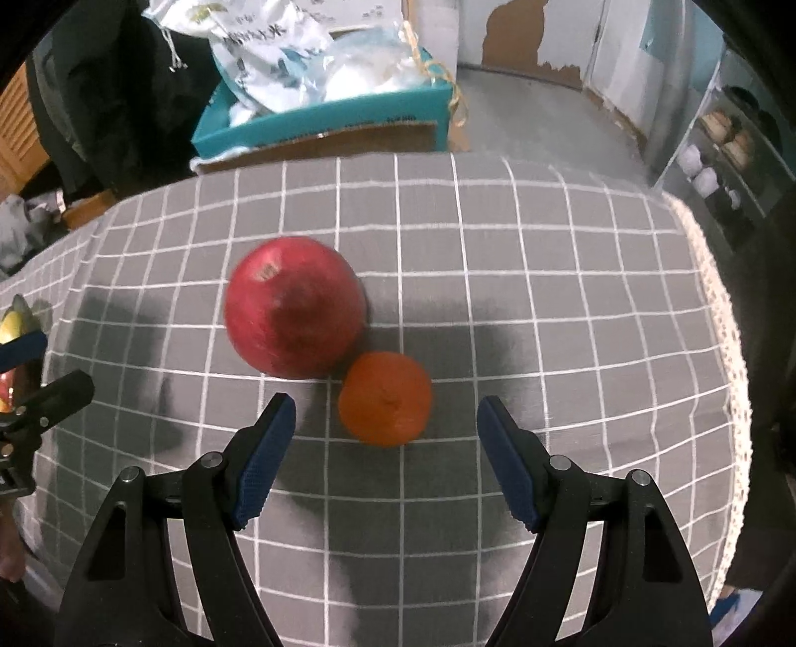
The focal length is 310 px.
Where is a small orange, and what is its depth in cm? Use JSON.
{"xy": [385, 398], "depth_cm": 12.1}
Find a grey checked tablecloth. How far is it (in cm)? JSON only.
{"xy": [547, 278], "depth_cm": 17.6}
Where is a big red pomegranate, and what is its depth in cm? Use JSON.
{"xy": [293, 308], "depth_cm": 11.7}
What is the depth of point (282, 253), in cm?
12.7
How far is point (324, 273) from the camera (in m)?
0.13
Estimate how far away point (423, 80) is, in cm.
28.8
